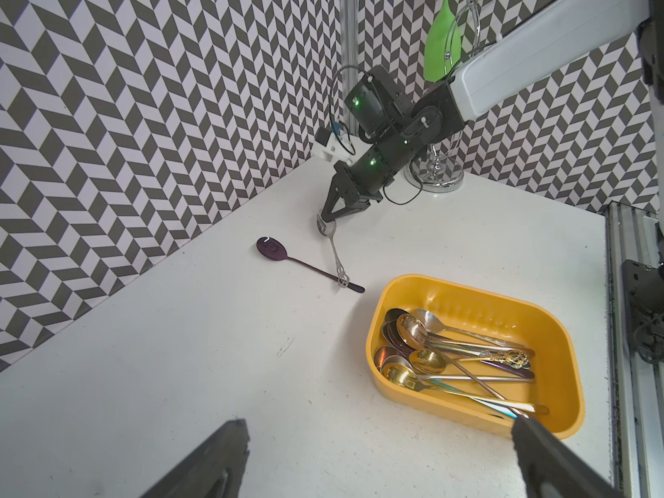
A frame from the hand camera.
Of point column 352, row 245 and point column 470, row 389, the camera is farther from point column 352, row 245.
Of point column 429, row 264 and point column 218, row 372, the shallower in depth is point column 218, row 372.
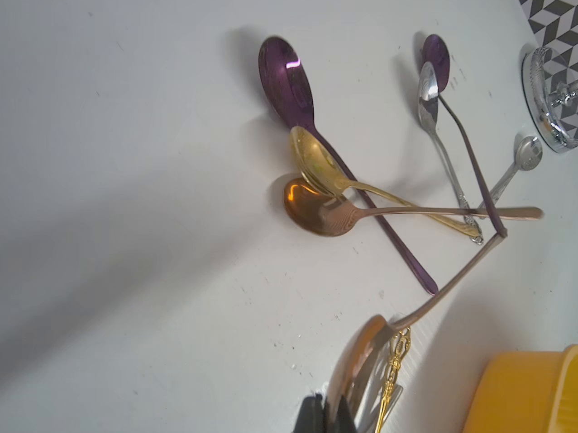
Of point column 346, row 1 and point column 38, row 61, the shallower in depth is point column 38, row 61.
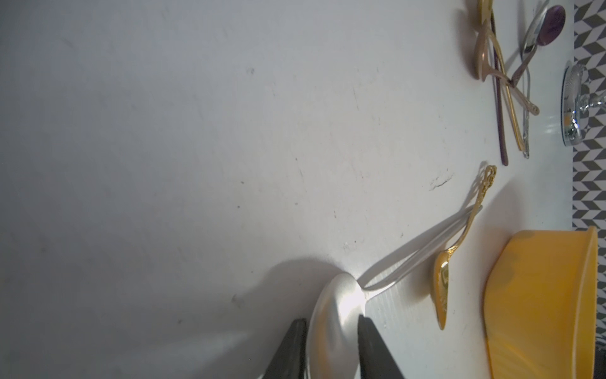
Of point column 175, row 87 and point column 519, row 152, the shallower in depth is point column 175, row 87.
